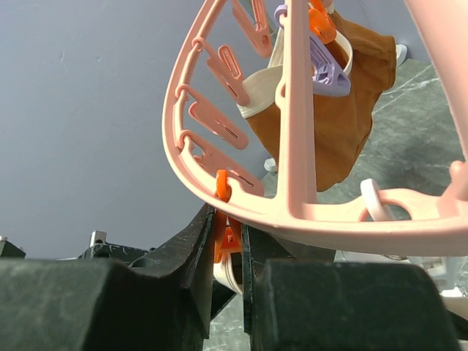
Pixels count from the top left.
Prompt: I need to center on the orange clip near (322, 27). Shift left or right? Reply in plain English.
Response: Relative to my fingers, the orange clip near (322, 27) is on my right.

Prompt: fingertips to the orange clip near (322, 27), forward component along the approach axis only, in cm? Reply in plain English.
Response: The approach-axis offset between the TCP and the orange clip near (322, 27) is 14.8 cm.

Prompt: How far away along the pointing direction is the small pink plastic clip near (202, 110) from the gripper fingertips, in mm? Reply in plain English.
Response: The axial distance from the jaws to the small pink plastic clip near (202, 110) is 96 mm.

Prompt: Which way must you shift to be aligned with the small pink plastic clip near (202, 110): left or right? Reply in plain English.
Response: Horizontally, the small pink plastic clip near (202, 110) is offset from the gripper to the left.

